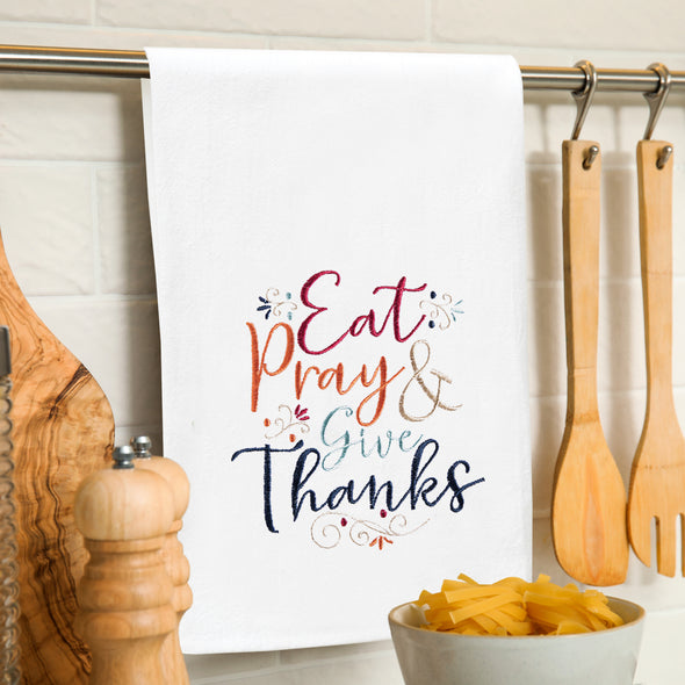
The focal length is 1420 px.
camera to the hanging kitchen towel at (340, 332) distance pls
0.932 m
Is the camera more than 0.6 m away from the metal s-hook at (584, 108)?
yep
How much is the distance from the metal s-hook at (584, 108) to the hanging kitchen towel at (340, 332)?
0.232 m
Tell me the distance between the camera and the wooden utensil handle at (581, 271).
0.974 m
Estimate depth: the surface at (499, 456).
0.958 m
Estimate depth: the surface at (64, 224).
0.912 m
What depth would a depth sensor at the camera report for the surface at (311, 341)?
0.927 m
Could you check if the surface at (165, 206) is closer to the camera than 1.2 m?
yep
